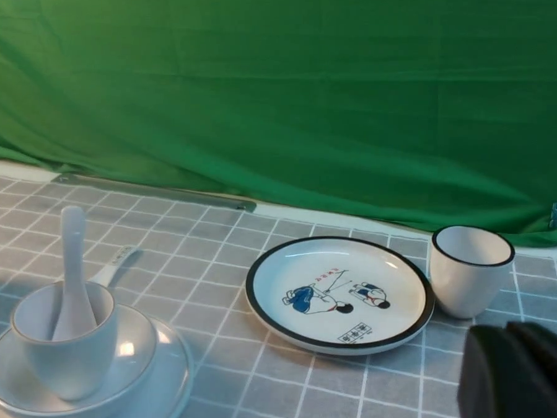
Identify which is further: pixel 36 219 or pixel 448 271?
pixel 36 219

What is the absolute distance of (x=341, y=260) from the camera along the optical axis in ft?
2.101

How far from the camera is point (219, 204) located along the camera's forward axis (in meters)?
0.765

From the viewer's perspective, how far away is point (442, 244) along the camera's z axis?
556mm

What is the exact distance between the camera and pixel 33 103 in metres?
0.831

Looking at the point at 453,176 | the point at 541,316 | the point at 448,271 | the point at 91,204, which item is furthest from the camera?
the point at 91,204

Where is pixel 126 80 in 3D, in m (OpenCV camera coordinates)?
(-0.203, -0.173, 0.769)

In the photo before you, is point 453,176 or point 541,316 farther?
point 453,176

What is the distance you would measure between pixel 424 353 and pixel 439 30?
0.353 meters

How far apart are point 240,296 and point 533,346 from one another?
1.662 ft

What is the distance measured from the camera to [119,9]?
73.1cm

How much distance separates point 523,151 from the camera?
0.661 metres

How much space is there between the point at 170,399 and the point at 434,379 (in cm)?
22.8

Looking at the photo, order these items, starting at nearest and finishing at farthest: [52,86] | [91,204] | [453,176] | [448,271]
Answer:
1. [448,271]
2. [453,176]
3. [91,204]
4. [52,86]

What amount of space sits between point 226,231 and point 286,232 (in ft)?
0.246

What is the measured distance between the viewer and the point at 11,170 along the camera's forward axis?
2.775 feet

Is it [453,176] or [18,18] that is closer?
[453,176]

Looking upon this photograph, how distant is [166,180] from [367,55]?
1.090ft

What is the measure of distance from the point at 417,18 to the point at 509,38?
0.335 ft

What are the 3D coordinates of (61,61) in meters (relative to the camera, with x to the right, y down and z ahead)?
(-0.297, -0.202, 0.788)

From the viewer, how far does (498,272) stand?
0.509 meters

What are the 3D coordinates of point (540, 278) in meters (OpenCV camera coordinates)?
(0.297, 0.079, 0.627)

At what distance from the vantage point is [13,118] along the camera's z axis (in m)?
0.855
